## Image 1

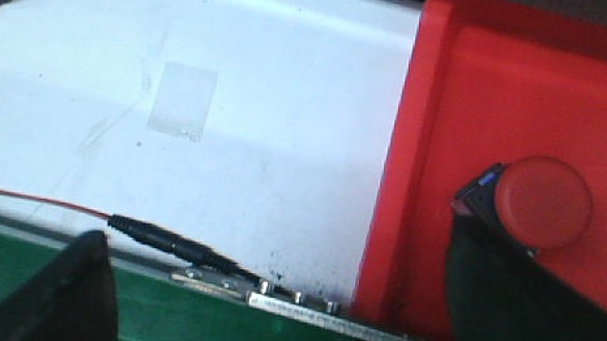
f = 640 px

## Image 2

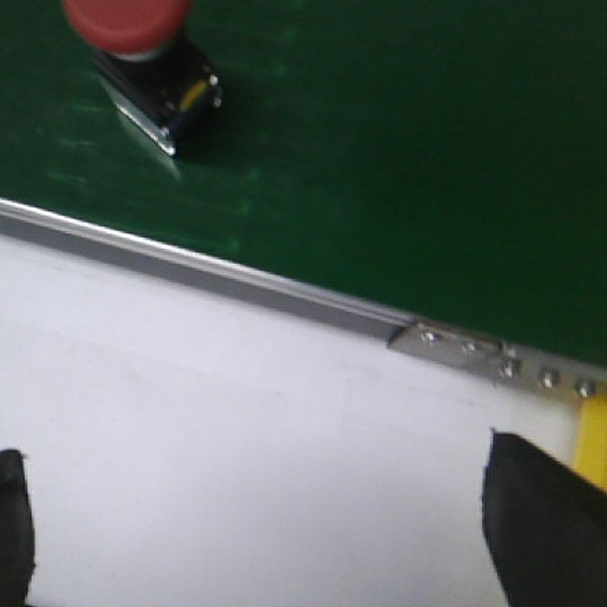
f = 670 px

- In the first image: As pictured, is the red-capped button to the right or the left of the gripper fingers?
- right
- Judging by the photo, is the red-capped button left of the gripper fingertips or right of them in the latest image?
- left
